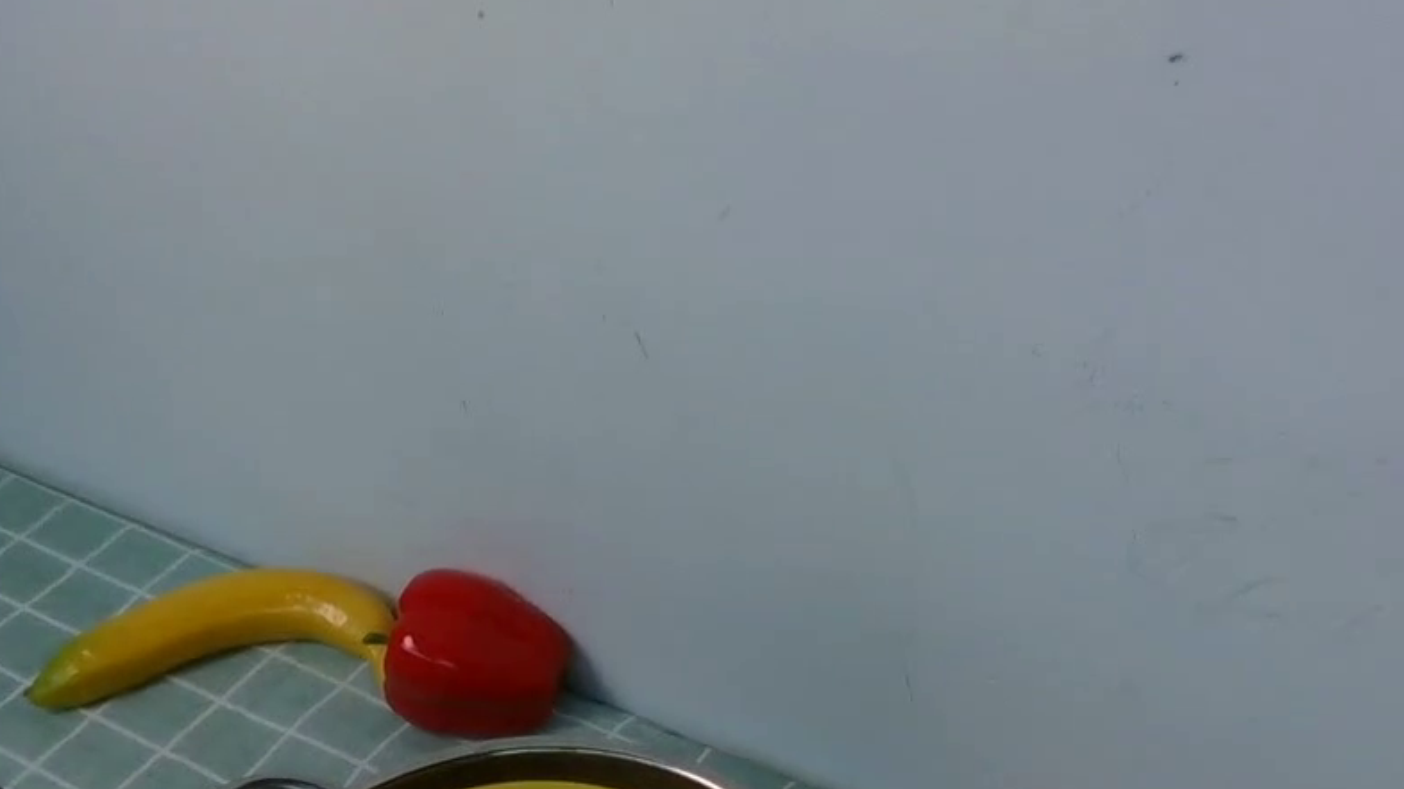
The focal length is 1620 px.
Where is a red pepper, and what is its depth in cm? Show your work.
Position in the image: (480, 650)
Opposite edges: (388, 635), (558, 679)
Size in the image = √((558 - 388)² + (679 - 635)²) = 176 px
Physical size ≈ 8.6 cm
Distance = focal length × physical size / size in the image = 1620 × 8.6 / 176 = 79.2 cm
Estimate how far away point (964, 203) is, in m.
0.552
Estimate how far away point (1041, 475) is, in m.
0.609
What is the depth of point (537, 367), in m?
0.706
